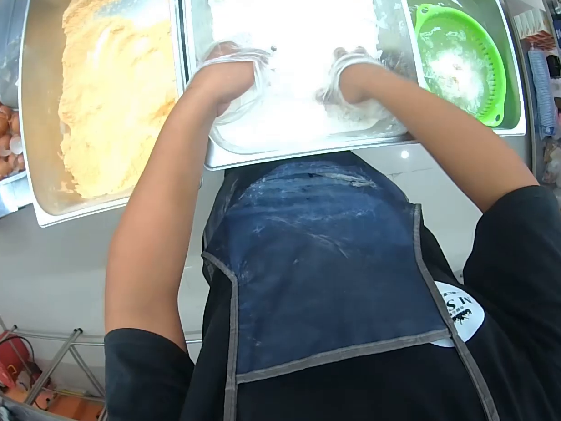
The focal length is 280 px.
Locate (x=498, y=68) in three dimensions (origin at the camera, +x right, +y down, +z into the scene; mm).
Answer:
(414, -276, 358)

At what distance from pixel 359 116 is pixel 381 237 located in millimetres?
270

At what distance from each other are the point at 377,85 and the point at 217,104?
207 millimetres

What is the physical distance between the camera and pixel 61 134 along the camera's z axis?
1.331ft

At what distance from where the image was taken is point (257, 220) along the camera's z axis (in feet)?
1.117

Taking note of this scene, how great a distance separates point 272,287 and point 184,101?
0.688 feet

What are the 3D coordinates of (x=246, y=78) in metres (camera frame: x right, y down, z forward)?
(-0.037, -0.145, 0.280)

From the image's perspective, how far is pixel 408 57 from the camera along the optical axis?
337 mm

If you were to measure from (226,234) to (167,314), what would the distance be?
0.133 meters

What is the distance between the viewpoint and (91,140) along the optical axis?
446mm

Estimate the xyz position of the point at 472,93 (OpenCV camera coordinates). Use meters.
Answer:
(0.355, -0.220, 0.394)

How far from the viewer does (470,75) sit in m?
0.384

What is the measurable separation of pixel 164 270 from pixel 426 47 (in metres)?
0.517

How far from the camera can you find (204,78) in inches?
10.42

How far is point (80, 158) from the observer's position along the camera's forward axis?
445 millimetres

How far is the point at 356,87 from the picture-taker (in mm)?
356

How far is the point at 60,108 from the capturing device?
0.400m
